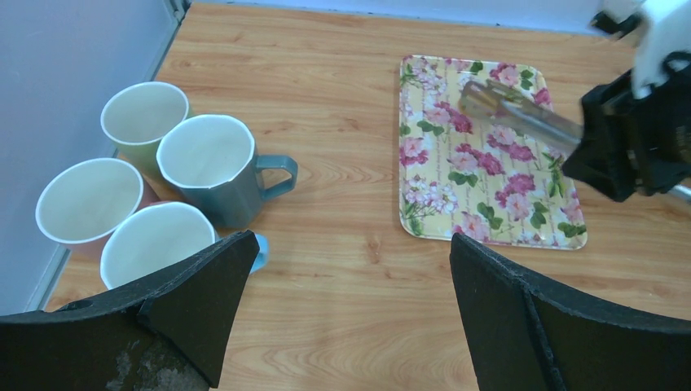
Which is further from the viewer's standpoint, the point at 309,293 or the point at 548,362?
the point at 309,293

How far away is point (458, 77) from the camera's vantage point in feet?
1.716

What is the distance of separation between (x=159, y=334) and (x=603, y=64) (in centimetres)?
70.4

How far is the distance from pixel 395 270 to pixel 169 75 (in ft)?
1.376

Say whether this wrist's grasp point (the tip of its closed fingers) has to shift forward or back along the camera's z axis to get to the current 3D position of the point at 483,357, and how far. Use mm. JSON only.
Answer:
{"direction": "back", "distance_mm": 37}

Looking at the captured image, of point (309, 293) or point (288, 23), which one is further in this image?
point (288, 23)

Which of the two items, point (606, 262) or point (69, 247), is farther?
point (606, 262)

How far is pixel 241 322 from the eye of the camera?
0.344 m

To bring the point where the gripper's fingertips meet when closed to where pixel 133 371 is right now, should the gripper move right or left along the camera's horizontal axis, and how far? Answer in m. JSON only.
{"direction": "left", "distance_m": 0.042}

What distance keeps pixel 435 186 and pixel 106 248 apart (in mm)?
335

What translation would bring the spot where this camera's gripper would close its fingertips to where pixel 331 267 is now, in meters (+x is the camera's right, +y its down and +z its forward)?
(-0.021, 0.056, 0.227)

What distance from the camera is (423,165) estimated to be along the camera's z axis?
1.452 feet

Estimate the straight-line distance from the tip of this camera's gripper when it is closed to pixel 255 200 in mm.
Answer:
229

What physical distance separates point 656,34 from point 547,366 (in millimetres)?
256

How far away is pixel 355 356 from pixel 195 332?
0.875ft

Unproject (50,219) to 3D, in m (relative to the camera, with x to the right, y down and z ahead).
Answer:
(-0.247, 0.017, 0.285)

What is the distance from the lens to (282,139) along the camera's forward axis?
456 millimetres

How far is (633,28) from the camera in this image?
232 mm

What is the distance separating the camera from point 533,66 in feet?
1.806

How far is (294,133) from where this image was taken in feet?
1.516

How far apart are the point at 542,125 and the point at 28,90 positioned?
1.809ft

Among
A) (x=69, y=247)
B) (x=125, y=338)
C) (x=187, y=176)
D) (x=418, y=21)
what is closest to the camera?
(x=125, y=338)

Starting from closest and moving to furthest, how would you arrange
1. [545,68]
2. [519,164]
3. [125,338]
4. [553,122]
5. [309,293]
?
[125,338] < [309,293] < [553,122] < [519,164] < [545,68]

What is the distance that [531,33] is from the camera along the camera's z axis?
1.939ft

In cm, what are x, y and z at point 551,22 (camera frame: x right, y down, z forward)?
(34.3, -30.5, 59.9)

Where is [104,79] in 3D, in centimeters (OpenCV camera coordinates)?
(-33.1, -16.0, 46.5)

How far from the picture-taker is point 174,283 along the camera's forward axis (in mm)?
89
